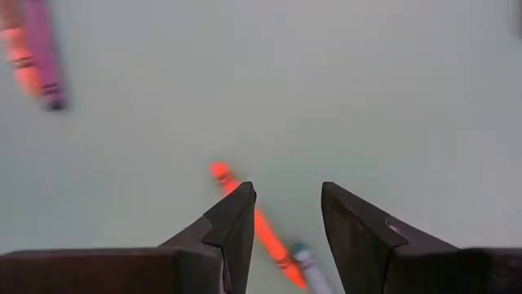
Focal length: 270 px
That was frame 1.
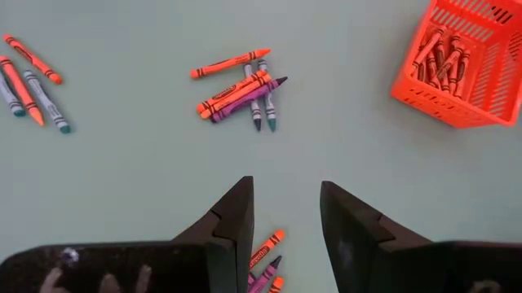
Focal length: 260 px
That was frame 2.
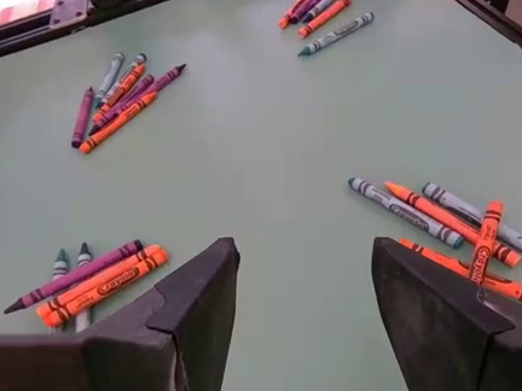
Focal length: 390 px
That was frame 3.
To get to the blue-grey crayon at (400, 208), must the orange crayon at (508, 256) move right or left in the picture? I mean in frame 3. left
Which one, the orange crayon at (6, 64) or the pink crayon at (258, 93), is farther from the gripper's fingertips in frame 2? the orange crayon
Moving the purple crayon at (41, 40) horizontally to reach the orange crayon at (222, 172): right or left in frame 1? right
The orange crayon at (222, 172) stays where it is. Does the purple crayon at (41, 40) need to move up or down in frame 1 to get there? down
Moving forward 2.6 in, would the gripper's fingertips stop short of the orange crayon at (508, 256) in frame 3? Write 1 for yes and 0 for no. 1
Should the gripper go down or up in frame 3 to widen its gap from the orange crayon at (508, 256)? up
